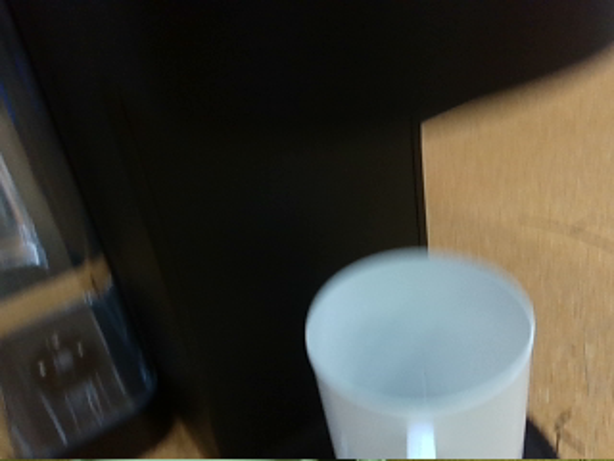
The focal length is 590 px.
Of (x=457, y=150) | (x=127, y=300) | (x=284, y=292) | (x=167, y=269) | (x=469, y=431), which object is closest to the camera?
(x=469, y=431)

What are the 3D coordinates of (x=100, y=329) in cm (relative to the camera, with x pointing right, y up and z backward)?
(-10.2, -4.7, -27.9)

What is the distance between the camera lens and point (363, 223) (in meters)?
0.233

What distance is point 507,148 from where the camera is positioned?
1.773 ft

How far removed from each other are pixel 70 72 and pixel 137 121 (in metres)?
0.035

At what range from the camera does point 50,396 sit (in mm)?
274

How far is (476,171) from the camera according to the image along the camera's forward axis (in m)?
0.511

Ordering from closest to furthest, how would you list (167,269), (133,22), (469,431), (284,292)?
(133,22) → (469,431) → (167,269) → (284,292)

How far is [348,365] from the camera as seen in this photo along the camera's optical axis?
8.97 inches

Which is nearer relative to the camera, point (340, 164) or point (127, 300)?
point (340, 164)

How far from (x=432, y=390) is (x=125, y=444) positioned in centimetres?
15.9

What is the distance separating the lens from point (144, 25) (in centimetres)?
12.1

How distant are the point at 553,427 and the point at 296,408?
0.415ft

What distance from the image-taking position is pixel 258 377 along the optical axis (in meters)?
0.236

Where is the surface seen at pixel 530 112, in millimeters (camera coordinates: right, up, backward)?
(218, 120, -601)

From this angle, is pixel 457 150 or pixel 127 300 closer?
pixel 127 300

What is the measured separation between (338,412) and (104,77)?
0.117 m

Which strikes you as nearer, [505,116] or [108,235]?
[108,235]

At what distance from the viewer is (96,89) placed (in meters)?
0.168

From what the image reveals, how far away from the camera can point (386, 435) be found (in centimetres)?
17.1

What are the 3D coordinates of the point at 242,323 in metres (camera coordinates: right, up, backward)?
(-0.028, -0.035, -0.221)

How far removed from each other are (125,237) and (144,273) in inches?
0.61

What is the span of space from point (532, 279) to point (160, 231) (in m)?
0.268
